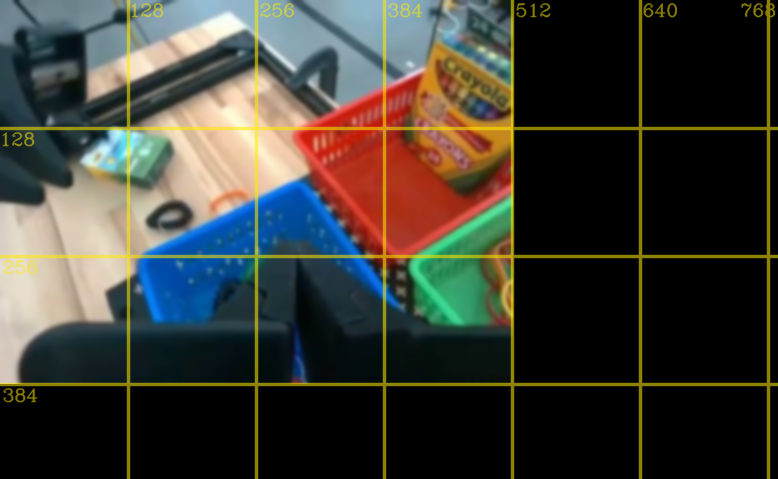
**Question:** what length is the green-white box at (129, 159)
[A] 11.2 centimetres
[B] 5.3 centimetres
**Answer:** A

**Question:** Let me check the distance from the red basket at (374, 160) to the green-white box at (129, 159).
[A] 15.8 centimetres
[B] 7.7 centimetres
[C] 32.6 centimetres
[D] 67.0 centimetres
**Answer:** C

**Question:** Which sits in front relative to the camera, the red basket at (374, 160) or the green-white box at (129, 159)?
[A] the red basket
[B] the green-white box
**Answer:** A

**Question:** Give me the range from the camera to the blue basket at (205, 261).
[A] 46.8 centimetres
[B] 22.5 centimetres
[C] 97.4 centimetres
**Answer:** B

